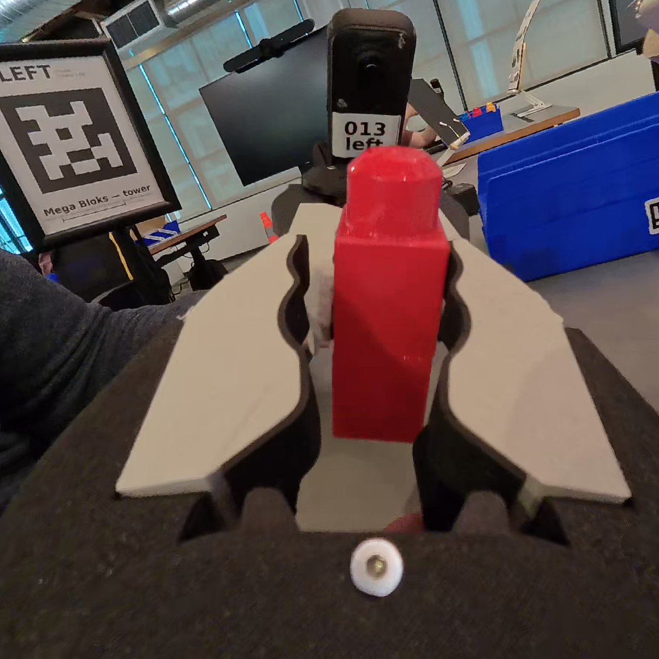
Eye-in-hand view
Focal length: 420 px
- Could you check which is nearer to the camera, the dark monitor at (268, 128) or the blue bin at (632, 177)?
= blue bin
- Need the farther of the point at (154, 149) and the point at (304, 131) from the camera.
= point at (304, 131)
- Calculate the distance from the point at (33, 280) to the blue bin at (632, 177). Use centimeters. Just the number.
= 50.9
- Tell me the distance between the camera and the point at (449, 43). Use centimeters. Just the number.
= 416.4
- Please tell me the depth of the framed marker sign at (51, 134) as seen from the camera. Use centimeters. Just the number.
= 70.7
